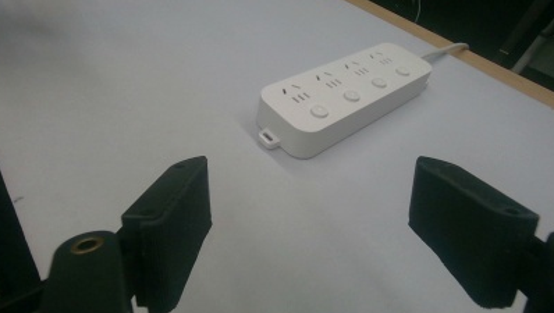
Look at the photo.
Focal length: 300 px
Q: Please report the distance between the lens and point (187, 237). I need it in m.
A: 0.081
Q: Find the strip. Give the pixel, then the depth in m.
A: (344, 98), 0.268 m
